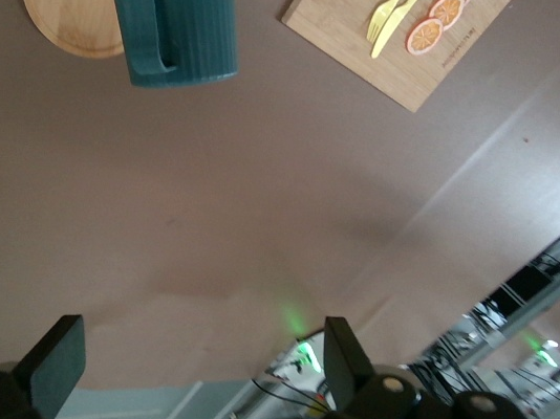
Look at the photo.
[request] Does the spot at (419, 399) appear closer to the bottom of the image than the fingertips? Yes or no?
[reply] yes
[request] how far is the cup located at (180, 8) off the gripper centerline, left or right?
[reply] 0.018 m to the left
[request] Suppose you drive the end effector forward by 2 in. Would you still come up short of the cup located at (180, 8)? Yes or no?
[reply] yes
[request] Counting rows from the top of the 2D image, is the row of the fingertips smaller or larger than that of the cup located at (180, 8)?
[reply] larger
